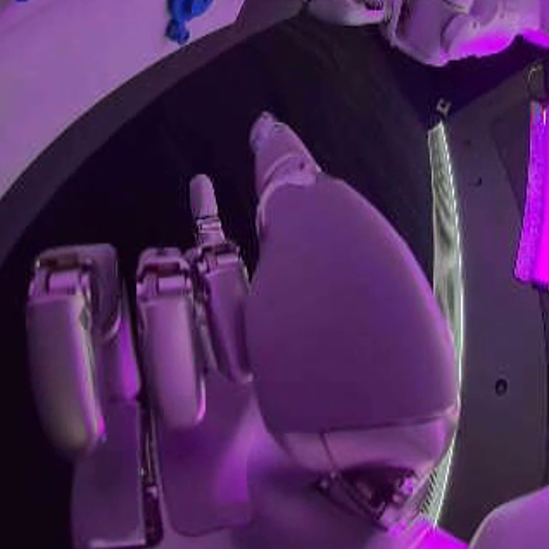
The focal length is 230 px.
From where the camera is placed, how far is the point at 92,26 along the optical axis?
0.09 metres

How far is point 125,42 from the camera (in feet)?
0.44

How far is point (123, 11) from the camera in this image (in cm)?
10.5

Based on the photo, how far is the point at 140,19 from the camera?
0.419ft

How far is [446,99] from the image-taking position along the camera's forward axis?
163.3 cm

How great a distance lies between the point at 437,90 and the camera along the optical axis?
1.64 metres

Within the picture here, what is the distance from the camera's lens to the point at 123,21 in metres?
0.11

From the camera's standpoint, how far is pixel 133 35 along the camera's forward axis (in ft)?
0.45
